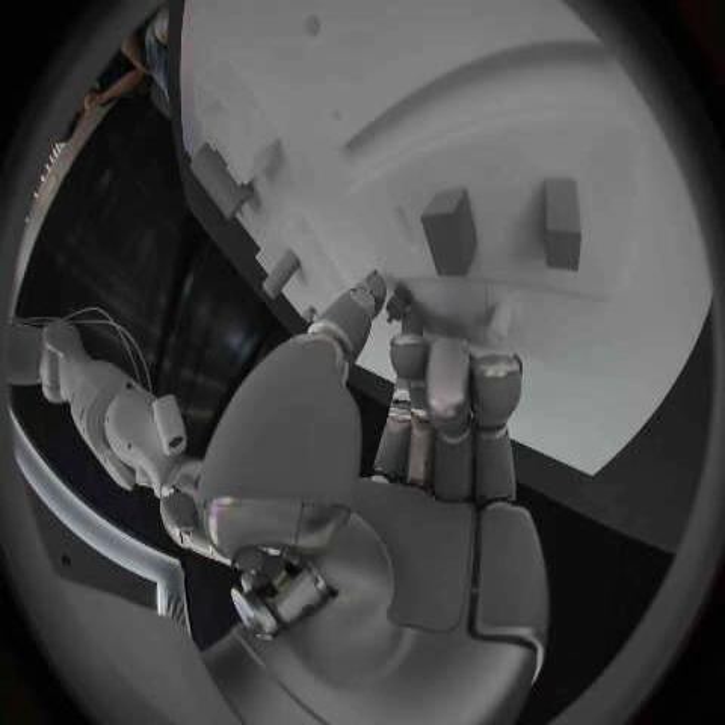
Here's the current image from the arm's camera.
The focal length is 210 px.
Tell me how far into the scene the spot at pixel (x=426, y=287) sits, measured from the camera.
(a) 5.1 centimeters (b) 2.4 centimeters (c) 11.1 centimeters
(c)
Distance from camera to the spot at pixel (x=532, y=337): does it exceed 5 centimeters?
(a) Yes (b) No
(a)
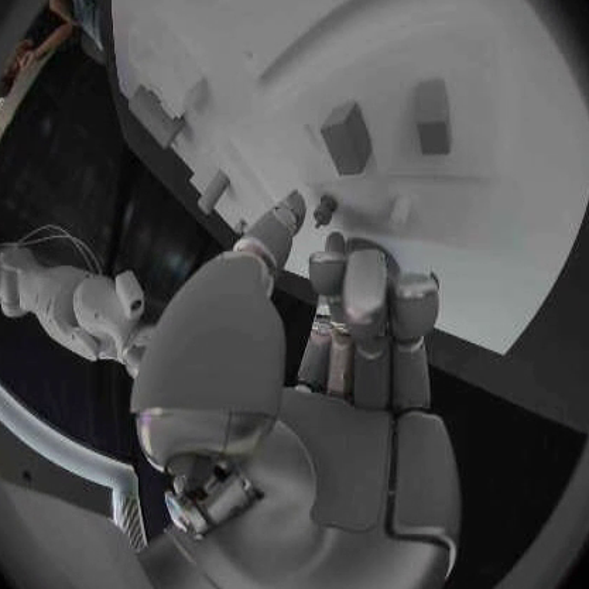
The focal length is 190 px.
Tell me how far into the scene the spot at pixel (x=267, y=123) sits, measured from the camera.
(a) 57.2 centimeters (b) 17.8 centimeters (c) 9.9 centimeters (d) 31.9 centimeters
(c)
Distance from camera to the spot at pixel (x=358, y=160): does it exceed 9 centimeters?
(a) No (b) Yes
(a)
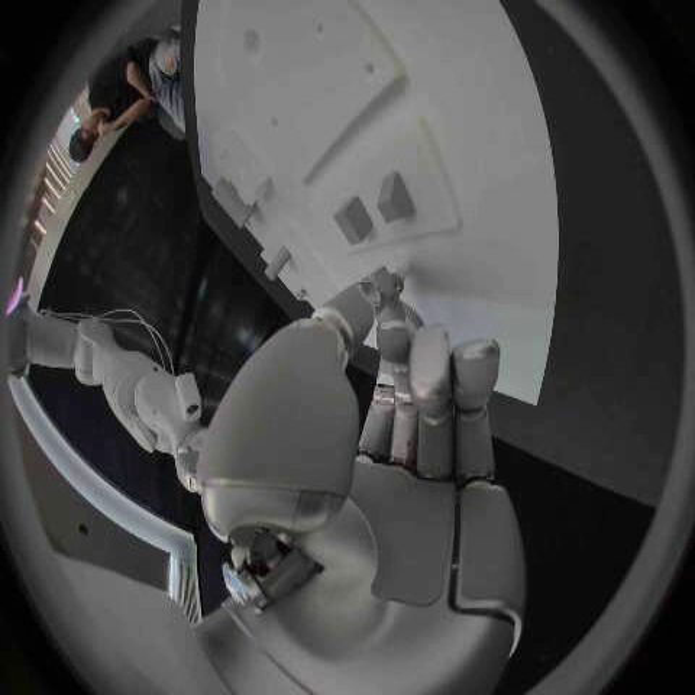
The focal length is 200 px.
Tell me how far into the scene the spot at pixel (x=420, y=275) sits, measured from the camera.
(a) 6.7 centimeters (b) 13.8 centimeters
(b)
Distance from camera to the spot at pixel (x=271, y=190): does it exceed 8.7 centimeters?
(a) Yes (b) No
(a)
